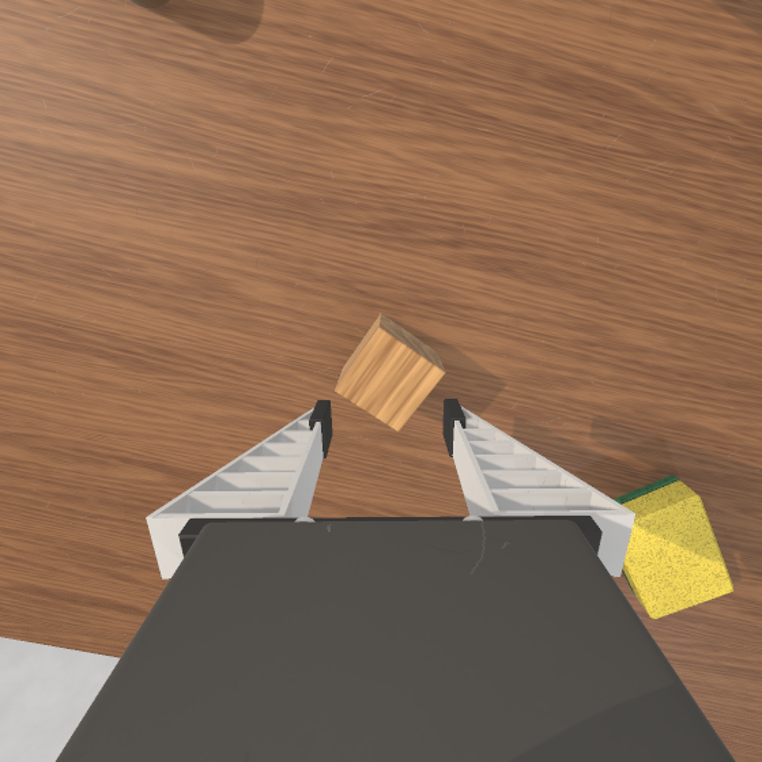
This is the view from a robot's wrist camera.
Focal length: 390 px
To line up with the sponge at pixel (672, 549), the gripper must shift right.
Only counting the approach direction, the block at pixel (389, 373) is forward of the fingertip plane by 5.7 cm.
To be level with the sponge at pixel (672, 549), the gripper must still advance 7.0 cm.
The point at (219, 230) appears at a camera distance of 22.5 cm.
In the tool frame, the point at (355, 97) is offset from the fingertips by 1.6 cm left, 13.3 cm up and 10.0 cm forward.
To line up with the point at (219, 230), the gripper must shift left.
